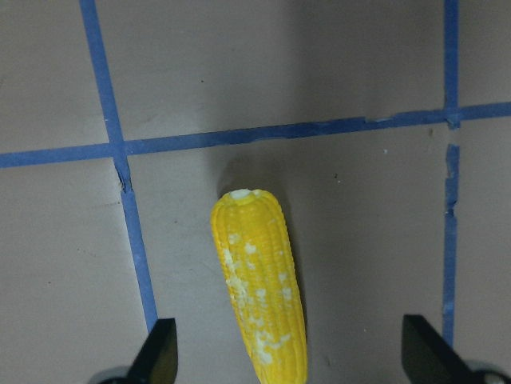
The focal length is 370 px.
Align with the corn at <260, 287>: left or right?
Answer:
Left.
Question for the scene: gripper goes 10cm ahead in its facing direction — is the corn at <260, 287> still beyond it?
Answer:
No.
